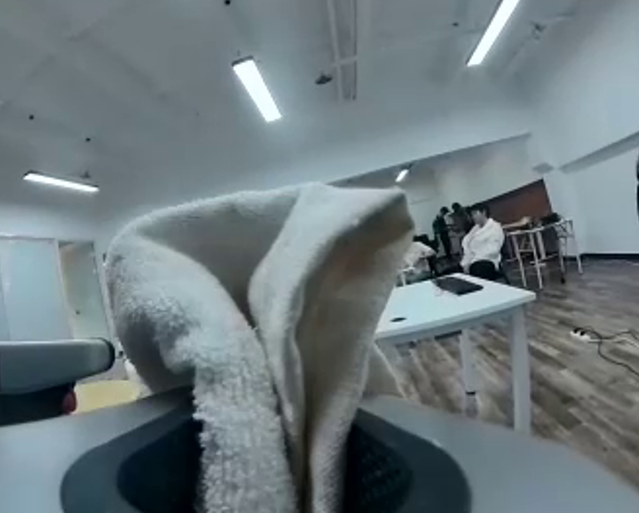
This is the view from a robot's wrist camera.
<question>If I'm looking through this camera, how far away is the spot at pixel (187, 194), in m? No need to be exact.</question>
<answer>4.66 meters</answer>
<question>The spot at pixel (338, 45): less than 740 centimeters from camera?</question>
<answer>Yes</answer>
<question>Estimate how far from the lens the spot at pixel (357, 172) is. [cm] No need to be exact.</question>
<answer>441 centimeters</answer>
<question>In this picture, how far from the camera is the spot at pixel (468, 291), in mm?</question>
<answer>1266 millimeters</answer>
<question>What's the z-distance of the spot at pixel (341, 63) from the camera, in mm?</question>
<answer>2846 millimeters</answer>
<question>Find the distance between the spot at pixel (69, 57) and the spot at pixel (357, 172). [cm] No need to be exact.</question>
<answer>407 centimeters</answer>
